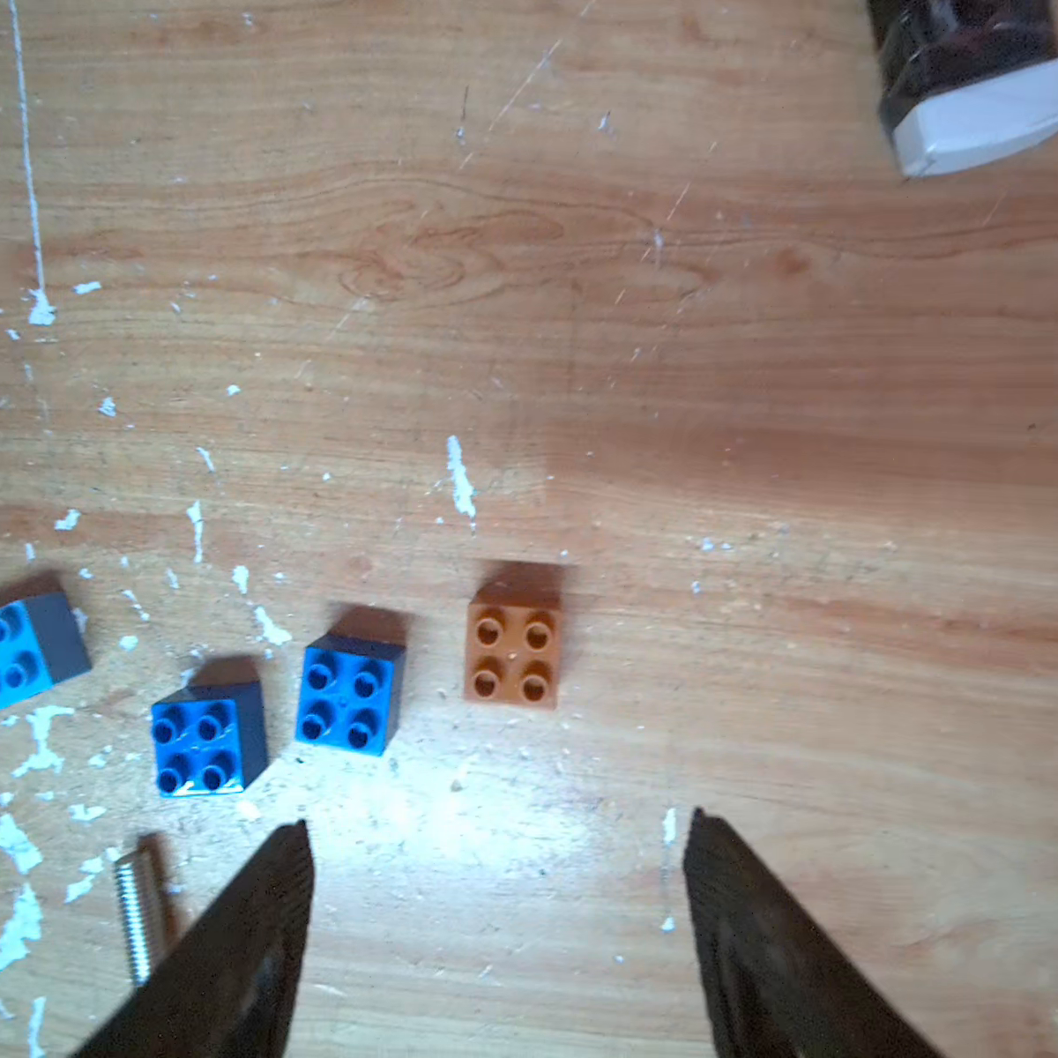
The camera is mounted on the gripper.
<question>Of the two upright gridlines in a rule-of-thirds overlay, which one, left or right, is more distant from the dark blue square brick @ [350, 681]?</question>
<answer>right</answer>
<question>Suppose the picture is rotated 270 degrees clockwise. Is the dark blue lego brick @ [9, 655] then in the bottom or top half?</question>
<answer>bottom</answer>
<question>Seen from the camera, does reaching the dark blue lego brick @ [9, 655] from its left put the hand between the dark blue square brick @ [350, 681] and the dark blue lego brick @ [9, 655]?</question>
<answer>no</answer>
